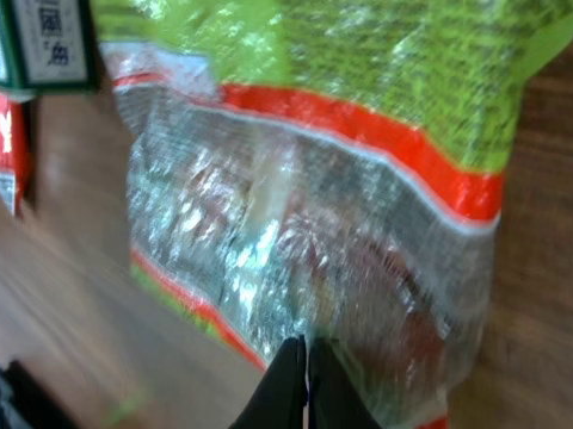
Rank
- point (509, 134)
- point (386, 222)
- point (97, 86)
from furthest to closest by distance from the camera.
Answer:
point (97, 86) > point (386, 222) > point (509, 134)

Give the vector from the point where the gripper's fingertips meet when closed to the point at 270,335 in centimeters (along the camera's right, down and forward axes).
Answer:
(-0.9, 0.0, 1.7)

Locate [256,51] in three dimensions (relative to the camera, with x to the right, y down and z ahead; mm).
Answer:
(-8, -42, 99)

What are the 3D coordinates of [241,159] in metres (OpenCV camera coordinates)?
(-0.013, -0.016, 0.114)

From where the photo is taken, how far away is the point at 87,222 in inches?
8.78

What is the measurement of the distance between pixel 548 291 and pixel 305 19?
3.40 inches

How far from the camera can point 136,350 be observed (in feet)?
0.778

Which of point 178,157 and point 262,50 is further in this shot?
point 178,157

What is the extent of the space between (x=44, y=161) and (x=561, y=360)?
0.262 meters

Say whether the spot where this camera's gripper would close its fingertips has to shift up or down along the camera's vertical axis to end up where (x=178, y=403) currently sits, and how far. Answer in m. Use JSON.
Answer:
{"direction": "down", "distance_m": 0.074}

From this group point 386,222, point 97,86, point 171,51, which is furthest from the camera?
point 97,86

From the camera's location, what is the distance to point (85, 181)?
210 mm

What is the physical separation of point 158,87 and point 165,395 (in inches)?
7.26

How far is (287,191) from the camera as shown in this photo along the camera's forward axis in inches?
4.16

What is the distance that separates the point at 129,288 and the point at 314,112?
16.6 centimetres

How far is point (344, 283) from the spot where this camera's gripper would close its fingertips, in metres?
0.020

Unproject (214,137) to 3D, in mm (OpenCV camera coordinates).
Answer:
(-22, -23, 118)

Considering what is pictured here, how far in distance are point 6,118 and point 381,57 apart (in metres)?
0.217

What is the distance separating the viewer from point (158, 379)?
0.756 ft

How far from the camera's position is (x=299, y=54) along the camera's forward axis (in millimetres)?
93

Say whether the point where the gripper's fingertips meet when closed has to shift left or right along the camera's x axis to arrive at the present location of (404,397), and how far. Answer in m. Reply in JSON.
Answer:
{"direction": "right", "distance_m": 0.026}

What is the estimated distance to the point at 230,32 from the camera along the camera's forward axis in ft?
0.336

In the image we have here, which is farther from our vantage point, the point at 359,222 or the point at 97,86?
the point at 97,86

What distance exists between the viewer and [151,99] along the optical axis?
0.128m

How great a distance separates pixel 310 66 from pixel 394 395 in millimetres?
86

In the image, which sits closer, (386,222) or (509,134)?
(509,134)

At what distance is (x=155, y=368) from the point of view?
0.750 ft
